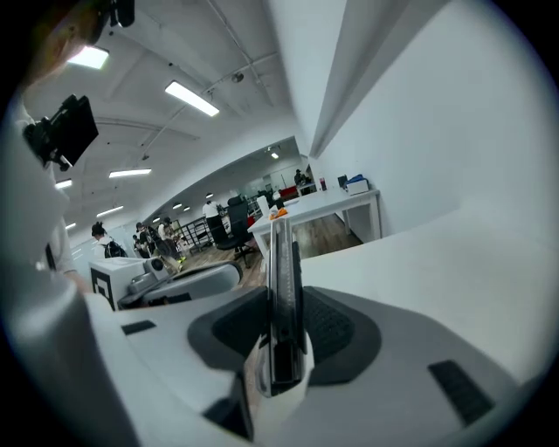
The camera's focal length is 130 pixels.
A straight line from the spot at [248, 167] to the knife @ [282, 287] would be 5.2 meters long.
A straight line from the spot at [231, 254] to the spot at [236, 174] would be 3.3 meters long.
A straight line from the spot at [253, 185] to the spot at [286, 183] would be 1.2 meters long.
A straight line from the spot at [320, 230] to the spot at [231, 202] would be 1.8 meters long.
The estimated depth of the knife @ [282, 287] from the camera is 0.1 meters.
